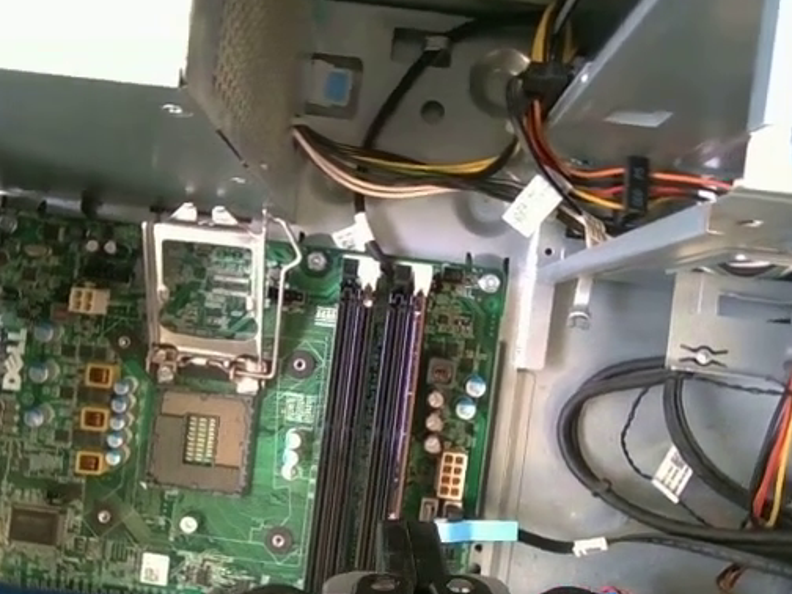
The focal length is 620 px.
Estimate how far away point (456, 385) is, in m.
0.259
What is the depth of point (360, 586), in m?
0.117
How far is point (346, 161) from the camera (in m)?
0.249
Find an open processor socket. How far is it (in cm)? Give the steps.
Pixel: (209, 437)
Edges: (152, 435), (249, 446)
Size in the image = √((249 - 152)² + (446 - 435)²) = 98 px
Real size ≈ 4.1 cm
Depth = focal length × real size / size in the image = 620 × 4.1 / 98 = 25.9 cm
